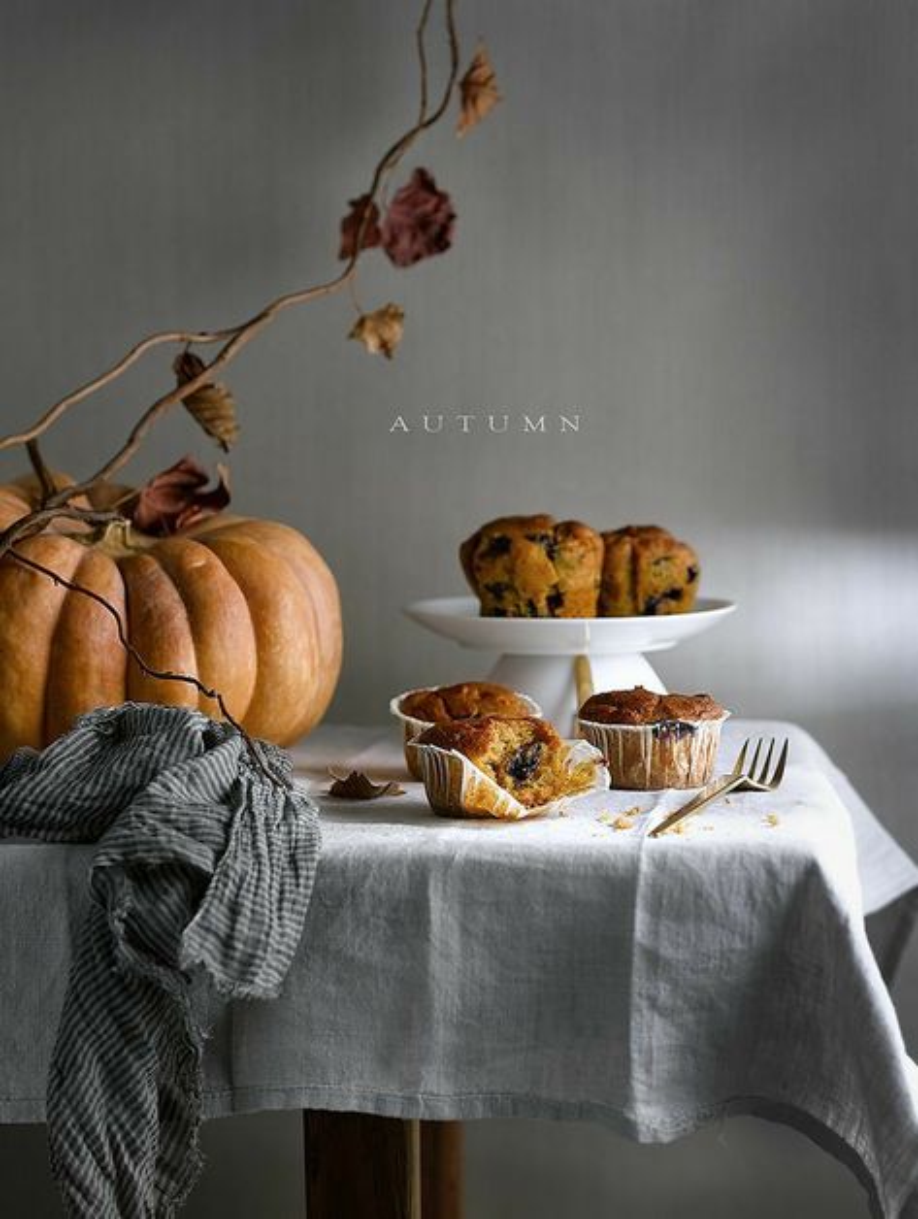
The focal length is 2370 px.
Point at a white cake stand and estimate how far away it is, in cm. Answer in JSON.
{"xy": [563, 643], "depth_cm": 121.3}
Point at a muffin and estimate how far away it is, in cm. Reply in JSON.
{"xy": [501, 765], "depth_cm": 105.8}
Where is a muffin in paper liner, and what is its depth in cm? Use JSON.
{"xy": [484, 790], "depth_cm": 104.3}
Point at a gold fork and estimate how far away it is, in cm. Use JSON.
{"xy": [734, 781], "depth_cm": 107.3}
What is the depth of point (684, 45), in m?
1.403
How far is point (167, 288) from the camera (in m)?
1.462
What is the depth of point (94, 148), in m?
1.463
